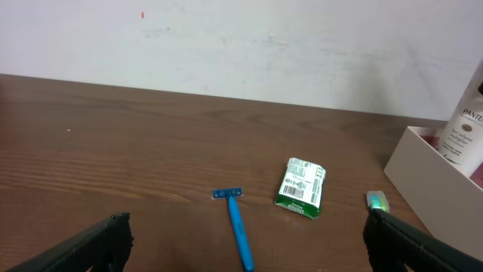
the white bottle at (x=460, y=143) side-to-side offset relative to the gripper = 27 cm right
remaining stroke from the gripper tips to the white bottle at (x=460, y=143) = 20 cm
